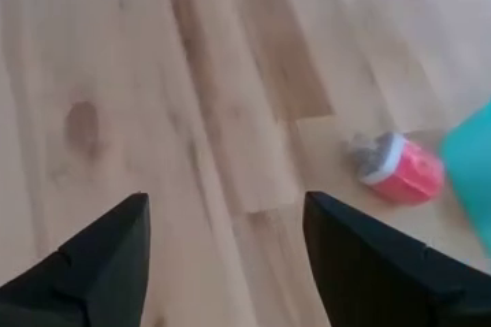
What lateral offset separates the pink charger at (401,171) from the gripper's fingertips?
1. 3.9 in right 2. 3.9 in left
1
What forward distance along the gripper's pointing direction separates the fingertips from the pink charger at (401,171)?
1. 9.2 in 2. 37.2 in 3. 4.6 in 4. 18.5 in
3
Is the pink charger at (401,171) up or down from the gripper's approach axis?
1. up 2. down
2
